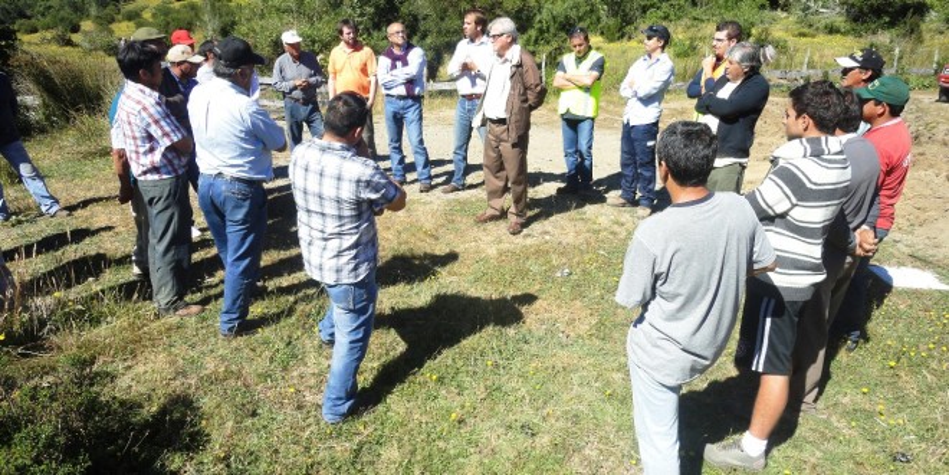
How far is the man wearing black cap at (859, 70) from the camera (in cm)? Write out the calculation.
Endpoints: (841, 75), (885, 61)
True size ~ 30.3 cm
Size in the image = sqrt((885 - 841)**2 + (75 - 61)**2) = 46 px
Focal length ~ 580 px
Distance = focal length * true size / size in the image = 580 * 30.3 / 46 = 382.0 cm
